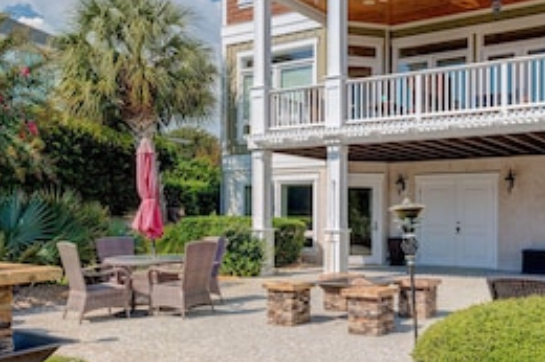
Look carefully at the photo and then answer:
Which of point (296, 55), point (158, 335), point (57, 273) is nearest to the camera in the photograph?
point (57, 273)

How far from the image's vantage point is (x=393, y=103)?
437 inches

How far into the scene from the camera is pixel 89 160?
17.1 m

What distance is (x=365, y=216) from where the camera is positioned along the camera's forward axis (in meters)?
15.5

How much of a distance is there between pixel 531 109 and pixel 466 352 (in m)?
7.69

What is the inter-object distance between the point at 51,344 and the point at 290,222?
10.6 m

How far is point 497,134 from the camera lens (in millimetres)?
9832

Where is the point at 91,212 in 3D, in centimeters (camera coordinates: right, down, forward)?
(-359, 73, 1259)

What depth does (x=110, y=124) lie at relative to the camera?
57.6 ft

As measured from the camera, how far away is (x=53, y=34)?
17.9m

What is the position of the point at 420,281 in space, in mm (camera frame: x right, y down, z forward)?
(2211, 1498, 7966)

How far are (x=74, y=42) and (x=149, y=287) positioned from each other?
10660 mm

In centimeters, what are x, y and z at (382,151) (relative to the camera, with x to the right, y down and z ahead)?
(273, -68, 1341)

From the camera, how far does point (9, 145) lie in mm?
9962

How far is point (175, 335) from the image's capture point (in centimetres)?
735

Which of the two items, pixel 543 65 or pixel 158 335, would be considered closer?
pixel 158 335

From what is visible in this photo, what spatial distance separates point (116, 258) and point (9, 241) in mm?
2024

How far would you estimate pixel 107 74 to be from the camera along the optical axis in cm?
1677

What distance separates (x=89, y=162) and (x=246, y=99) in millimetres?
4715

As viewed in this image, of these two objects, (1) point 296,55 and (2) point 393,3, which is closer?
(2) point 393,3

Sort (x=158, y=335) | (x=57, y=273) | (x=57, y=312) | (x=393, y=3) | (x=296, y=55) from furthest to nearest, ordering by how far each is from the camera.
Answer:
(x=296, y=55)
(x=393, y=3)
(x=57, y=312)
(x=158, y=335)
(x=57, y=273)

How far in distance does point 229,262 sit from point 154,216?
9.26ft

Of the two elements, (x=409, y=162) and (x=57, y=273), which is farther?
(x=409, y=162)
